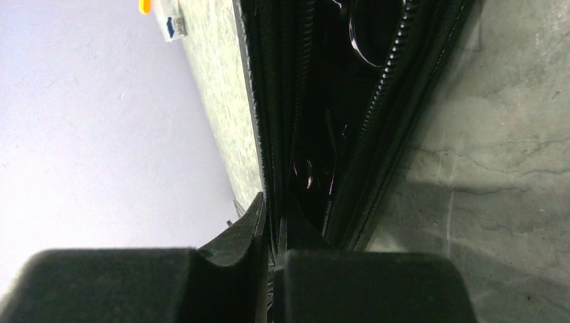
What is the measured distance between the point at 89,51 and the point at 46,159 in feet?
0.86

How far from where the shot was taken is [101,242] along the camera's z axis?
701 mm

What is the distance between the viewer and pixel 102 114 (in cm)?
68.1

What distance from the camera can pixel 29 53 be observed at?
0.63 m

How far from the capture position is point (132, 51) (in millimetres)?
692

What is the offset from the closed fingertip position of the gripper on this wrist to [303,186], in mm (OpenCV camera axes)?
(12, -7, -16)

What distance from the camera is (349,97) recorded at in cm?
10.0

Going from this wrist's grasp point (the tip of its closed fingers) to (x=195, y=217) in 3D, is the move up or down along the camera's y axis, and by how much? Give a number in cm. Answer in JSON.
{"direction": "down", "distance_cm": 13.3}

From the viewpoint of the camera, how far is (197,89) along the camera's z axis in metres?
0.74

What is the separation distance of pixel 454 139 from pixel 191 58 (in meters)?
0.64

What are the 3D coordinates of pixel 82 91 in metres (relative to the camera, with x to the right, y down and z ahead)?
(-0.479, -0.159, 0.665)

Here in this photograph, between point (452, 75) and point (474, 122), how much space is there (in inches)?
0.52

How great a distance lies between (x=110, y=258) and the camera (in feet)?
0.11

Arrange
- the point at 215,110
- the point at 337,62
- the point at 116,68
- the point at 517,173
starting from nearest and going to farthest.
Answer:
the point at 517,173
the point at 337,62
the point at 215,110
the point at 116,68

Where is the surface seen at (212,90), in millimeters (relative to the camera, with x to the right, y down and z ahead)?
(-132, -118, 493)

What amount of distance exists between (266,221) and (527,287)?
7.6 cm

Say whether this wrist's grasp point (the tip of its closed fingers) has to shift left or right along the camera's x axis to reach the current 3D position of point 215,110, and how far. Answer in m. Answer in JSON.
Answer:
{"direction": "left", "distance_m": 0.134}

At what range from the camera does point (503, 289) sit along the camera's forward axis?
0.08m

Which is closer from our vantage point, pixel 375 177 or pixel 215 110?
pixel 375 177

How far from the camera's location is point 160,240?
2.458 feet

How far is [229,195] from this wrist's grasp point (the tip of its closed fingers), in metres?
0.68

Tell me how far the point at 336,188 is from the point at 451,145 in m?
0.05

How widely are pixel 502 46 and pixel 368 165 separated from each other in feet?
0.17

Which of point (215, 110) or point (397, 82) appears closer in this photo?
point (397, 82)

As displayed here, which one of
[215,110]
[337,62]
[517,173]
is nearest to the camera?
[517,173]

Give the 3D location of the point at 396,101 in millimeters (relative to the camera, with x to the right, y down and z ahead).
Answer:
(31, -17, 85)

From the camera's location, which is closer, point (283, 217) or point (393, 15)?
point (393, 15)
